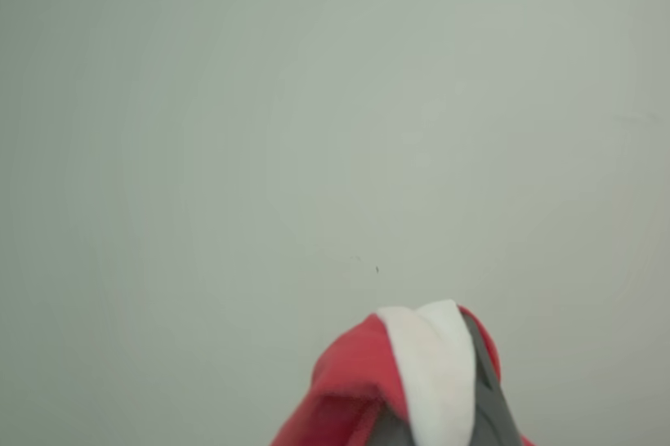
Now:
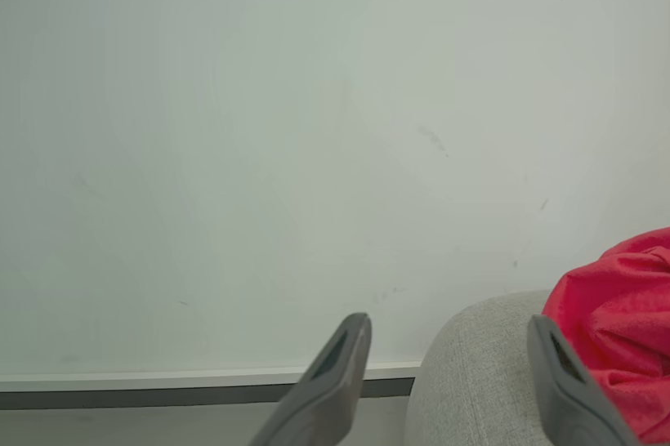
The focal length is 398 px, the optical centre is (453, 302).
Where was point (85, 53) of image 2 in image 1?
[153, 334]
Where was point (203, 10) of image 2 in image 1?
[243, 303]
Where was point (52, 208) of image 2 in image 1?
[106, 444]
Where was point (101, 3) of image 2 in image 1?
[170, 302]
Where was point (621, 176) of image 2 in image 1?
[569, 387]
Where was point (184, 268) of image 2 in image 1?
out of view
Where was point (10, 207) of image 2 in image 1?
[72, 443]
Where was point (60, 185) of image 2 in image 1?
[116, 426]
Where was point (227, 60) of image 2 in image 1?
[258, 333]
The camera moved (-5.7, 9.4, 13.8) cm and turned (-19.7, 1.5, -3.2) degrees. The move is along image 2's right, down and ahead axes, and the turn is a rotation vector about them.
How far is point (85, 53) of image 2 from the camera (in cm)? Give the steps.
Match in image 1: (153, 334)
Lens distortion: too large to triangulate
Estimated depth ≈ 39.9 cm
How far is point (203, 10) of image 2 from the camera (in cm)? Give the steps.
Match in image 1: (243, 303)
Lens distortion: too large to triangulate
Estimated depth ≈ 39.8 cm
